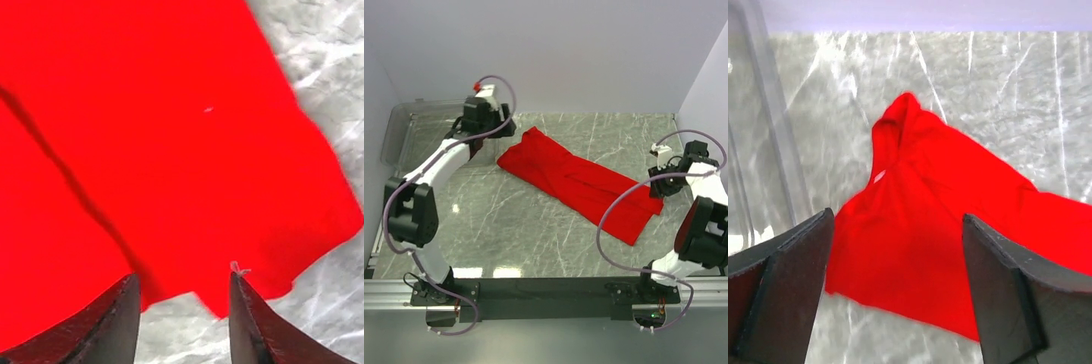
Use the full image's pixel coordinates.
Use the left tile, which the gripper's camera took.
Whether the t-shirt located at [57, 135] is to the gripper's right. no
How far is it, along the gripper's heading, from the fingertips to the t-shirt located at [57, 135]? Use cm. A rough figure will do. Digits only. 8
